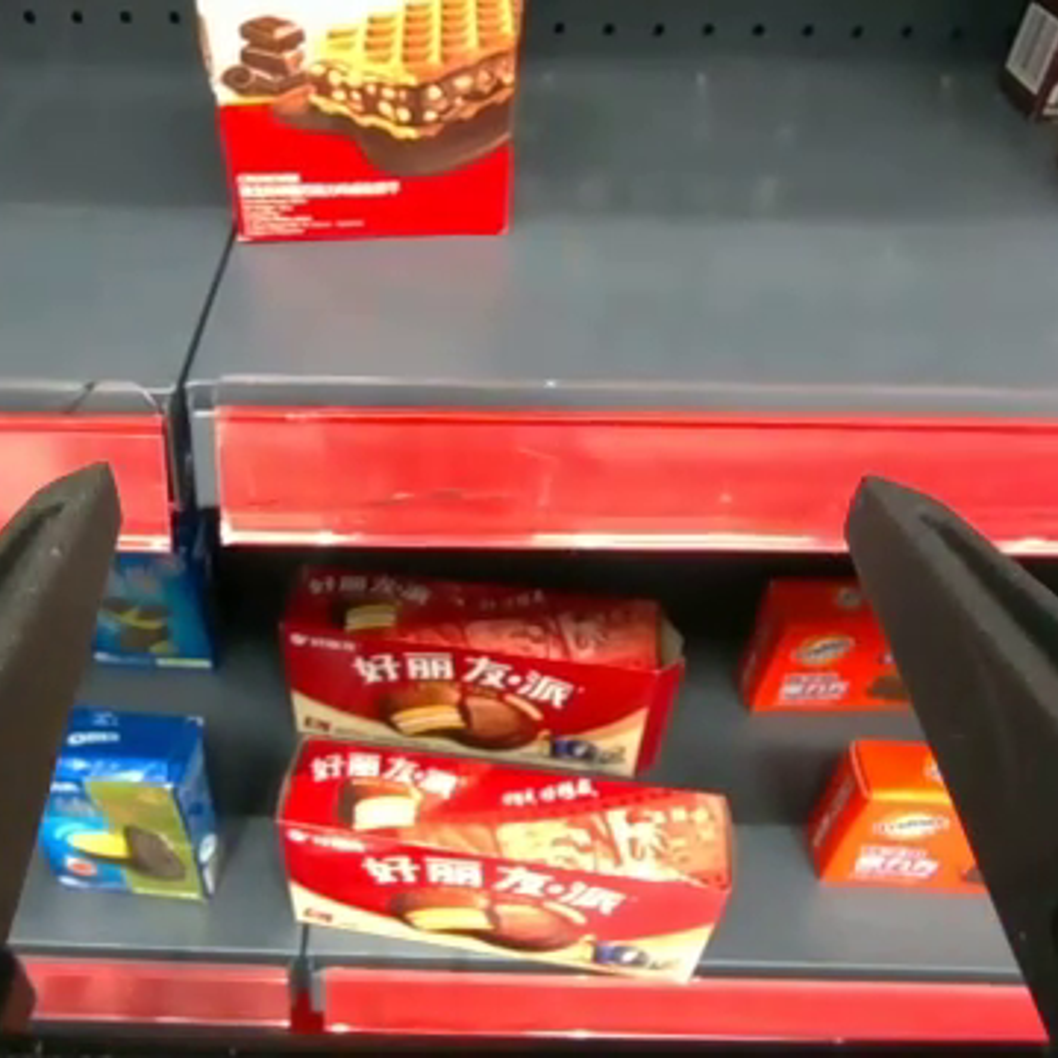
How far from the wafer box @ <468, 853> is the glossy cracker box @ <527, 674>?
5.1in
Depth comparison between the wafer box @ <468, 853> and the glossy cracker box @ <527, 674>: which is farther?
the glossy cracker box
